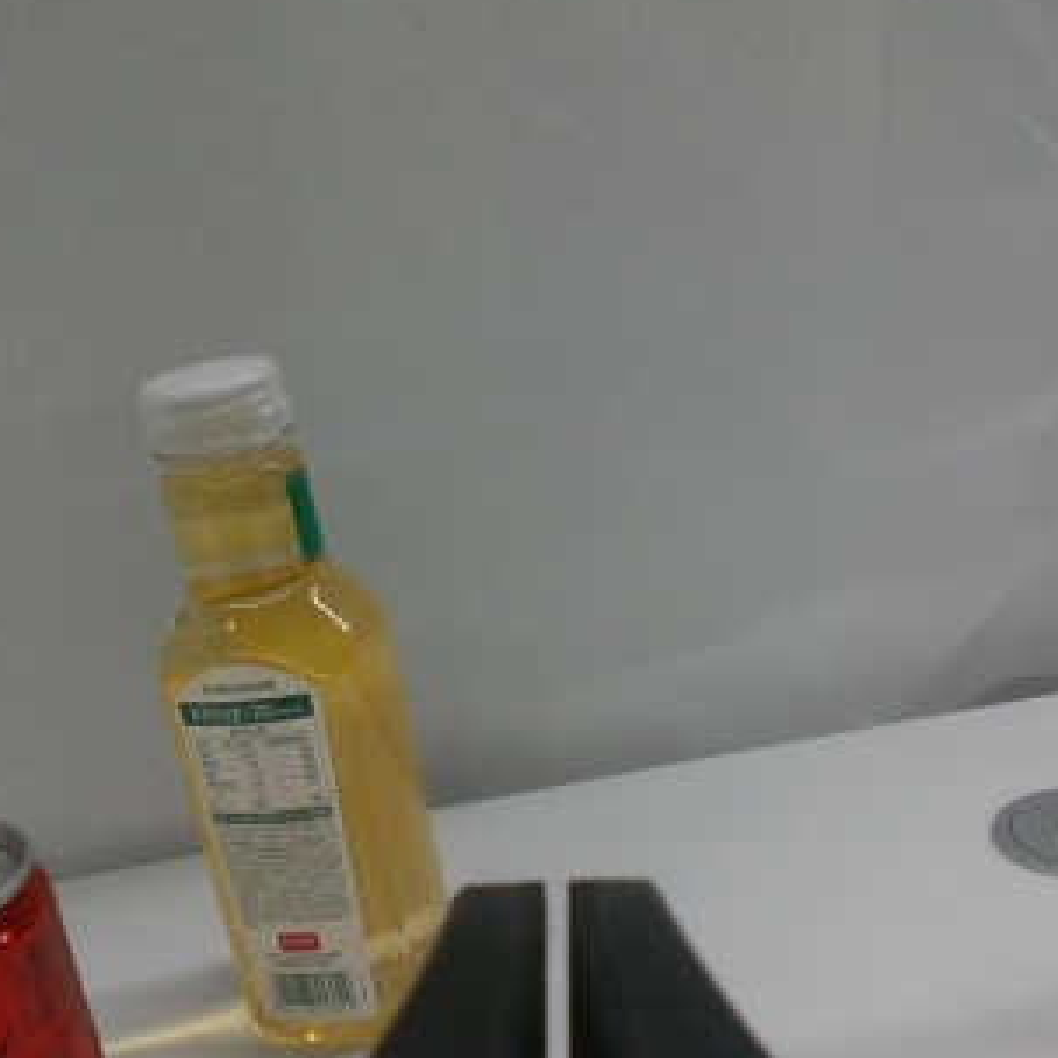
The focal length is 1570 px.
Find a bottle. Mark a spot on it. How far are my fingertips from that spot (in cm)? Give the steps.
Where the fingertips would meet: pixel (583, 1012), depth ≈ 11.9 cm
Bottle: pixel (281, 675), depth ≈ 43.2 cm
Ahead = object depth − fingertip depth = 43.2 − 11.9 = 31.3 cm
Right of the fingertips ≈ -6.3 cm
Down from the fingertips ≈ -0.8 cm
Straight-line distance = √(ahead² + right² + down²) = √(31.3² + (-6.3)² + (-0.8)²) = 31.9 cm
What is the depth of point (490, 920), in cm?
10.8
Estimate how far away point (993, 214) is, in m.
0.589
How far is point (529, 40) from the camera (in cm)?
53.9
